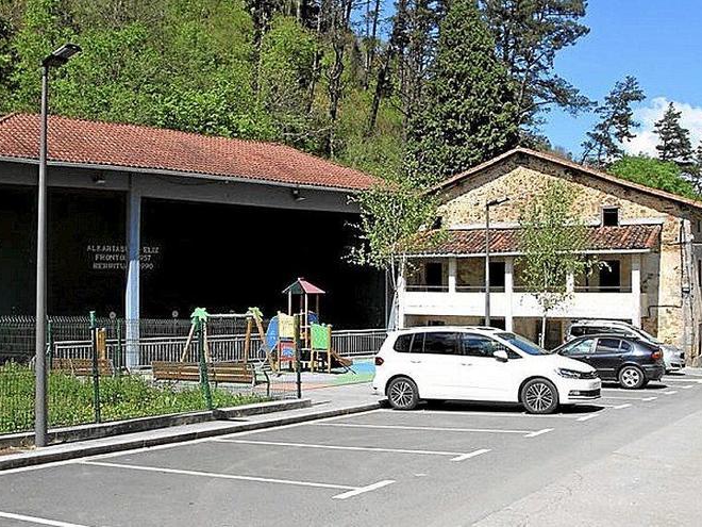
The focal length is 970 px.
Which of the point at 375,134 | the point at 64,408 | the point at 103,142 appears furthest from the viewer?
the point at 375,134

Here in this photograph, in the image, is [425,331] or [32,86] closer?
[425,331]

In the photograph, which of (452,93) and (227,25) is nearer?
(452,93)

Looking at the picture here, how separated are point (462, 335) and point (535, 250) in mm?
19150

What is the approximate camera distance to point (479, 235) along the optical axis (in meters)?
43.3

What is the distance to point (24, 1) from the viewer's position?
197 ft

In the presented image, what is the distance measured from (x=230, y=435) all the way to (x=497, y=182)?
3052cm

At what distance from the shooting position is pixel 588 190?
42085 mm

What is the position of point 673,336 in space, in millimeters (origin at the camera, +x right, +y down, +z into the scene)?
(13208, 3003, 39416)

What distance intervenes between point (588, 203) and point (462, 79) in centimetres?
1562

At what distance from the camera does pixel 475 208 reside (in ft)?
147

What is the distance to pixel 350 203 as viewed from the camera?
3833 centimetres

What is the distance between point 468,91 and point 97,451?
1732 inches

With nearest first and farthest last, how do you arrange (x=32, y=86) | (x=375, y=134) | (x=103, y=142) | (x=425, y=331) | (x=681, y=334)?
(x=425, y=331) → (x=103, y=142) → (x=681, y=334) → (x=32, y=86) → (x=375, y=134)

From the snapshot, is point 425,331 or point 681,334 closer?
point 425,331

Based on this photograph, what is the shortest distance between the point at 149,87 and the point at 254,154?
1612 centimetres

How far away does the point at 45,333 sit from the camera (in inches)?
560

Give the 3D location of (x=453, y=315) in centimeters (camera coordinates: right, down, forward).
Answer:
(453, 230, 4277)

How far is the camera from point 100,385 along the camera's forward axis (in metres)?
17.5

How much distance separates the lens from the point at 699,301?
42.5 meters

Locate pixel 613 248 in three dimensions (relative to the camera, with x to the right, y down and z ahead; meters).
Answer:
(10.32, -0.59, 37.99)

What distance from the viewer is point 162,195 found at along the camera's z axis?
104 ft

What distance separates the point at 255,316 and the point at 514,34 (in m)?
44.6
